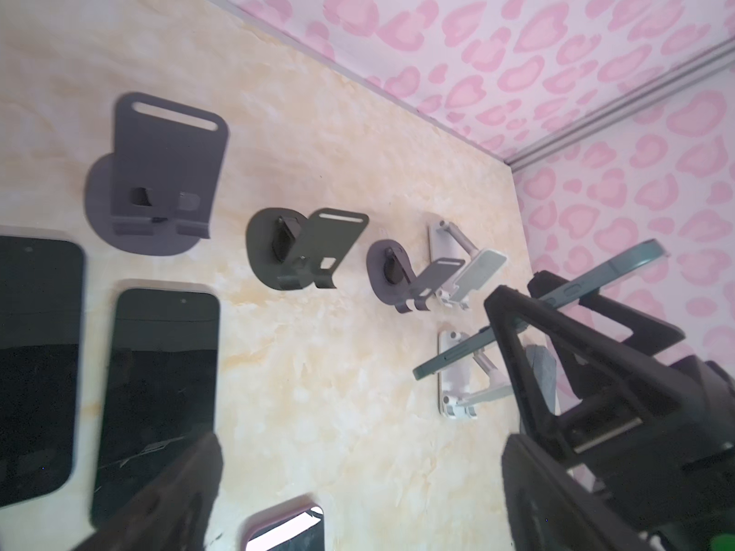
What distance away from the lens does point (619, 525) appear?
6.3cm

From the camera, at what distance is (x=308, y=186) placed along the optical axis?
1.161 feet

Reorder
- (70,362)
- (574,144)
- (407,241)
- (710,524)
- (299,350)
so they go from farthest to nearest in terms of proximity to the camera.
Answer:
1. (574,144)
2. (407,241)
3. (299,350)
4. (70,362)
5. (710,524)

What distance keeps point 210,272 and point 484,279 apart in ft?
1.19

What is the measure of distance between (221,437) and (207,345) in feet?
0.23

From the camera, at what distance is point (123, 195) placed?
18.9 centimetres

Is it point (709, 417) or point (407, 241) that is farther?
point (407, 241)

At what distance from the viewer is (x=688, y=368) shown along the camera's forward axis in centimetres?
13.9

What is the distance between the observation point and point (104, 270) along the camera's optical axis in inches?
8.73

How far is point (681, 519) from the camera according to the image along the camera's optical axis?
0.11 m

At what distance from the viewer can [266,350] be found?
28.5 cm

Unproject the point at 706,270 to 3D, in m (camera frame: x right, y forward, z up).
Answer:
(0.593, 0.551, 0.009)

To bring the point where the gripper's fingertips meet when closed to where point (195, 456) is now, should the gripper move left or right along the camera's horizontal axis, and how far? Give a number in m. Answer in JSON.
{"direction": "left", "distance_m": 0.042}

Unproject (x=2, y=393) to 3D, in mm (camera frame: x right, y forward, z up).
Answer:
(-211, 174, -64)

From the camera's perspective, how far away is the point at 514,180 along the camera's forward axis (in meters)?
0.80

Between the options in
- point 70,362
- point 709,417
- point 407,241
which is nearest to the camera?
point 709,417

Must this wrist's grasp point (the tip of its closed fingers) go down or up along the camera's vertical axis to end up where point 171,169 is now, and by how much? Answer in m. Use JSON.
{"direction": "up", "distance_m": 0.114}

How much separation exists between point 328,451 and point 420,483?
142mm

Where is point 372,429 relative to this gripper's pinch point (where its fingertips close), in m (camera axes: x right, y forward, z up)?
(0.008, 0.249, -0.109)

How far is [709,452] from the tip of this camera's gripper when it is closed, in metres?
0.12

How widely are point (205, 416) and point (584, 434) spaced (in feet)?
0.80

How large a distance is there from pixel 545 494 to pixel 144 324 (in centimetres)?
25.4

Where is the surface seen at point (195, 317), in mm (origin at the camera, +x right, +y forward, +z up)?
(-138, 244, -31)

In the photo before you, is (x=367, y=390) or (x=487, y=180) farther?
(x=487, y=180)

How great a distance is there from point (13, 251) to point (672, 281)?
34.70 inches

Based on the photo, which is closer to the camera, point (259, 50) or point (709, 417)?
point (709, 417)

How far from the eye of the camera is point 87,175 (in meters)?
0.23
